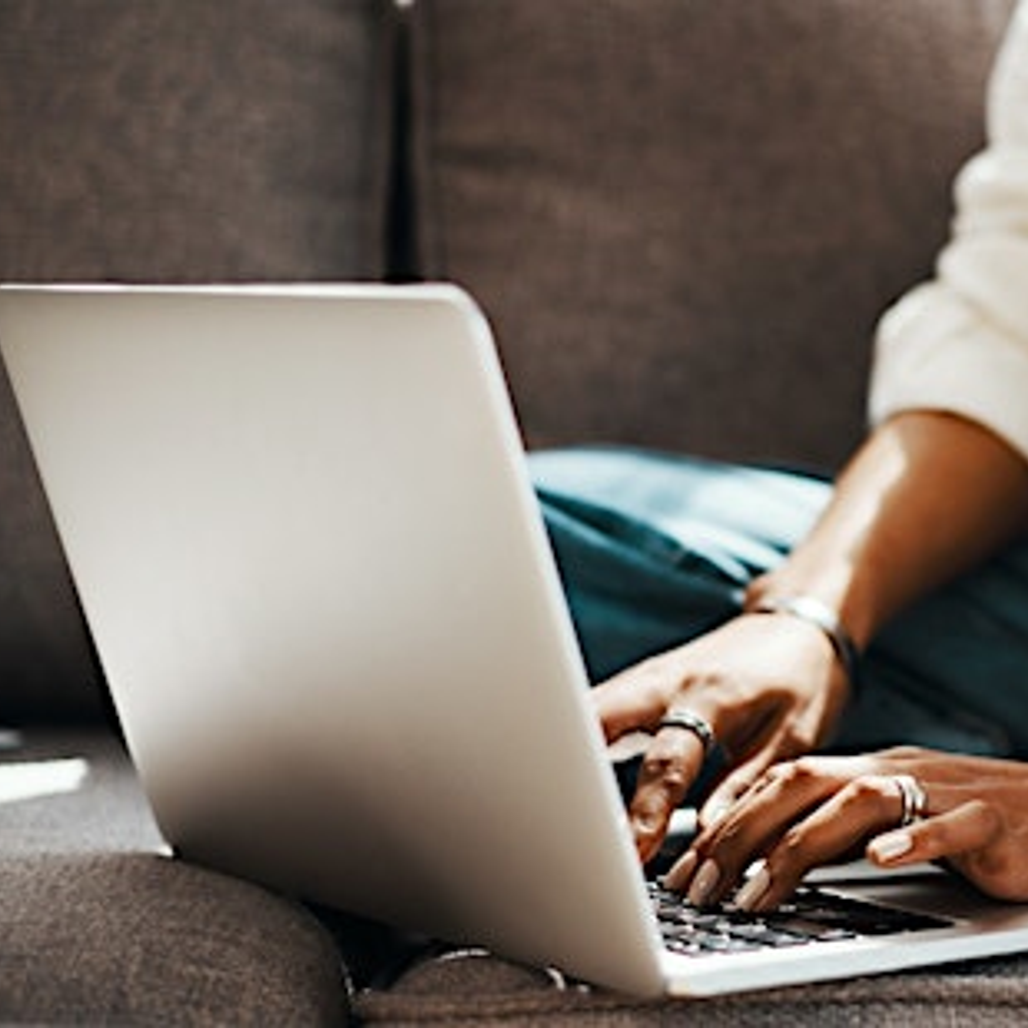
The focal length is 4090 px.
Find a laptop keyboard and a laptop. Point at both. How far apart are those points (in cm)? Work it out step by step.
Laptop keyboard: pixel (777, 923), depth ≈ 131.1 cm
Laptop: pixel (389, 635), depth ≈ 124.3 cm
Difference in the image plane ≈ 14.9 cm
Depth difference = 131.1 - 124.3 = 6.8 cm
Distance = √(difference in the image plane² + depth difference²) = √(14.9² + 6.8²) = 16.4 cm
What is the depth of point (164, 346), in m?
1.259
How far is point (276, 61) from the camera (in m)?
1.837
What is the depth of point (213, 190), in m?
1.806
